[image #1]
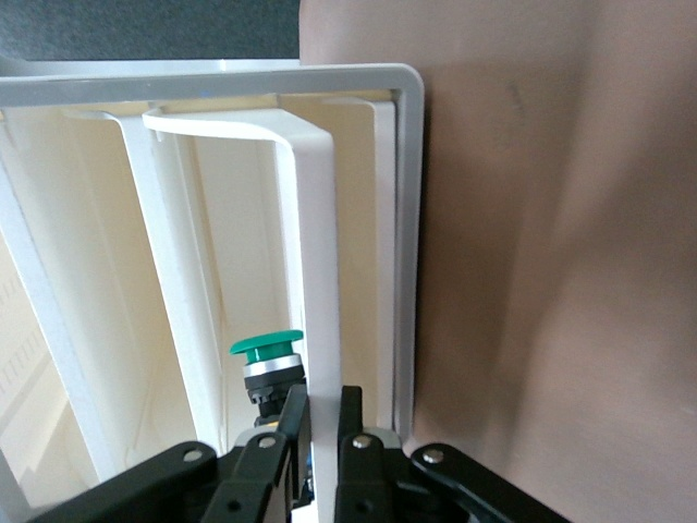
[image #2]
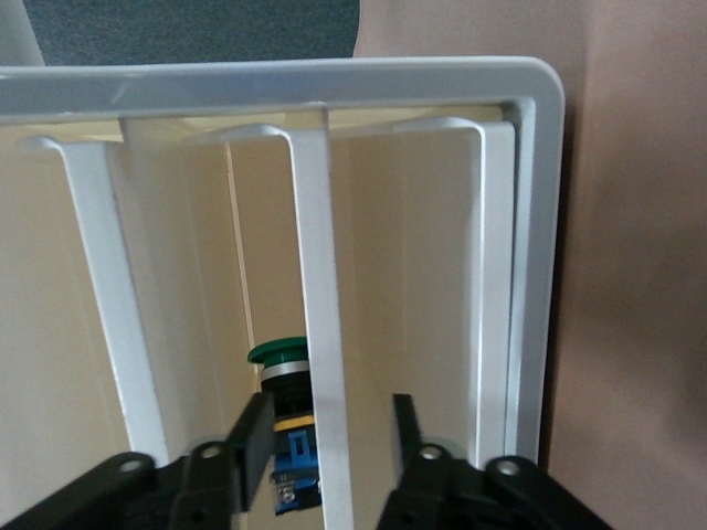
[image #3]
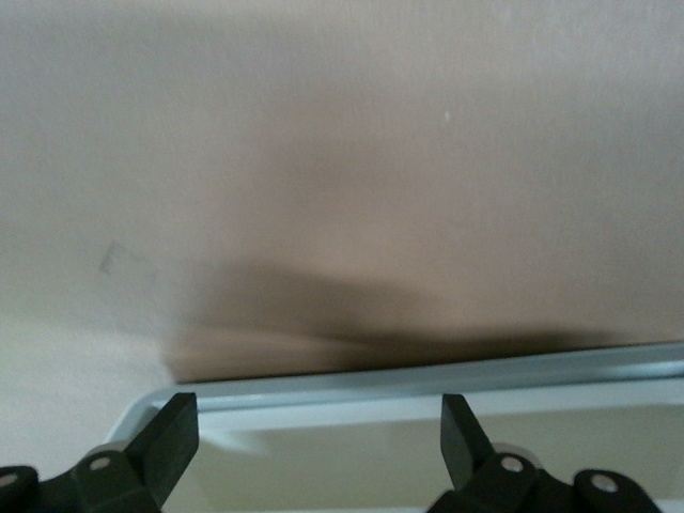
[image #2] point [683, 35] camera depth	10.9 centimetres.
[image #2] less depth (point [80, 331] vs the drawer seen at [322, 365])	The drawer seen at [322, 365].
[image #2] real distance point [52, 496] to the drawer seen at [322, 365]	8.4 centimetres.
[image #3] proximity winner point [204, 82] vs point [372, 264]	Point [204, 82].
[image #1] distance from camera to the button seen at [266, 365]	20.0 centimetres.
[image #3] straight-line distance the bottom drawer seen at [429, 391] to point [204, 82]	15.7 centimetres.
